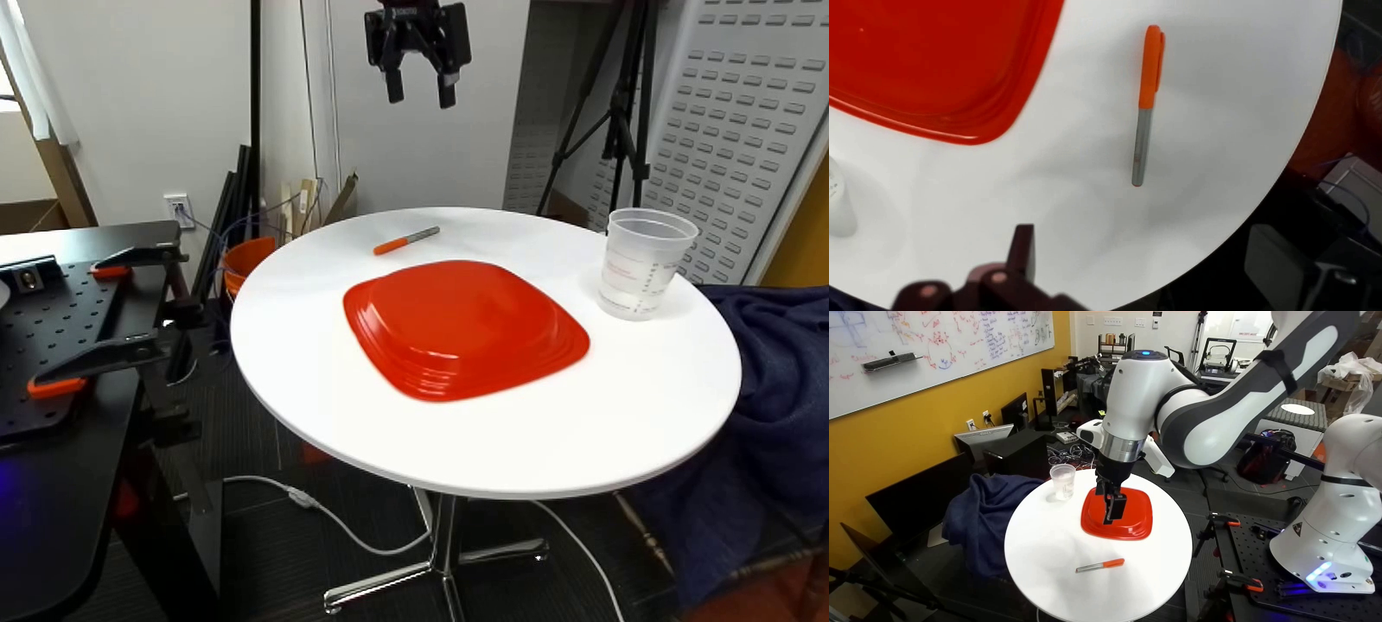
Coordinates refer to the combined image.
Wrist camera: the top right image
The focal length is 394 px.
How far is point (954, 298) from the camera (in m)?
0.112
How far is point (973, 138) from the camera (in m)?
0.361
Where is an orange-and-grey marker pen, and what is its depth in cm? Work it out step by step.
Location: (1147, 102)
Opposite edges: (1138, 186), (1156, 25)
Size in pixels = sqrt((1156 - 1138)^2 + (186 - 25)^2) = 162 px
True size ≈ 14.3 cm
Depth = focal length * true size / size in pixels = 394 * 14.3 / 162 = 34.8 cm
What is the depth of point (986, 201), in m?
0.398
